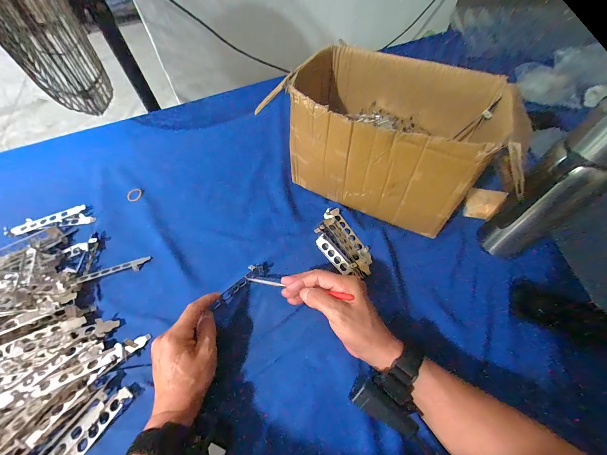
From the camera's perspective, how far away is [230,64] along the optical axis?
37.43 inches

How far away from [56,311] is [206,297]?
0.785 feet

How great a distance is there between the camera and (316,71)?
1.523 feet

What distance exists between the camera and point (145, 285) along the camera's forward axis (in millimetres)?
429

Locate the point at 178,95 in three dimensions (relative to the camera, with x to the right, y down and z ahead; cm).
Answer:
(-46.1, -48.7, 96.4)

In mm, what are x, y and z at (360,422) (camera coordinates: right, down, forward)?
(68, 231, 309)

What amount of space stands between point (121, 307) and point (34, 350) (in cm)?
10.6

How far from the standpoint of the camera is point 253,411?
0.32 meters

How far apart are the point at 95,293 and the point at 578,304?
71.4 cm

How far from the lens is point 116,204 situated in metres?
0.53

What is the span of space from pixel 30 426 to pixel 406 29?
1563 millimetres

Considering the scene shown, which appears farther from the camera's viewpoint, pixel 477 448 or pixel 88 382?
pixel 88 382

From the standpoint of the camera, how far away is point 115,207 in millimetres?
522

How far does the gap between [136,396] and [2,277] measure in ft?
1.00

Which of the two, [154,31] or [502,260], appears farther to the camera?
[154,31]

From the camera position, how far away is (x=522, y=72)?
688 millimetres

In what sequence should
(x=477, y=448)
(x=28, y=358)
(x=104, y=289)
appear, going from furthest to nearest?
(x=104, y=289)
(x=28, y=358)
(x=477, y=448)

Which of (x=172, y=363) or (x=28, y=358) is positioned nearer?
(x=172, y=363)

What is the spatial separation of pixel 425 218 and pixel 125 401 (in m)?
0.49

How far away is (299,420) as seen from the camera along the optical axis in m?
0.32

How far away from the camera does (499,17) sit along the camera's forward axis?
2.615ft

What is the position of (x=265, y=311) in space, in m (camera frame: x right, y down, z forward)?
(-0.057, 0.125, 0.389)

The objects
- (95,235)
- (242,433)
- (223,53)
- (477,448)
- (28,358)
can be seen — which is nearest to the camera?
(477,448)
